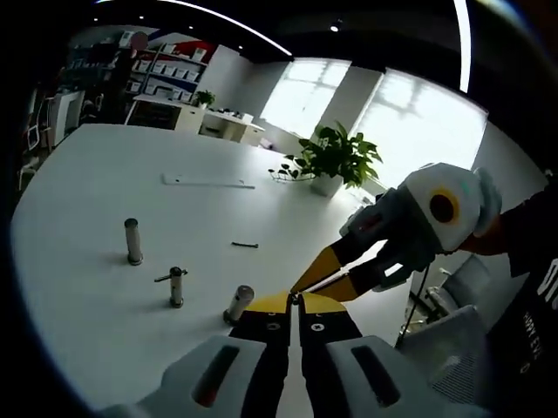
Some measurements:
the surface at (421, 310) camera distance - 1623 millimetres
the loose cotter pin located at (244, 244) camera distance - 336 millimetres
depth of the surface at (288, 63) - 3501 millimetres
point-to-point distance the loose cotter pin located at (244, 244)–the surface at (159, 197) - 217 millimetres
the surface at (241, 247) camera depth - 328 millimetres
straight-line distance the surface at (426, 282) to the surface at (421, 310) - 378 millimetres
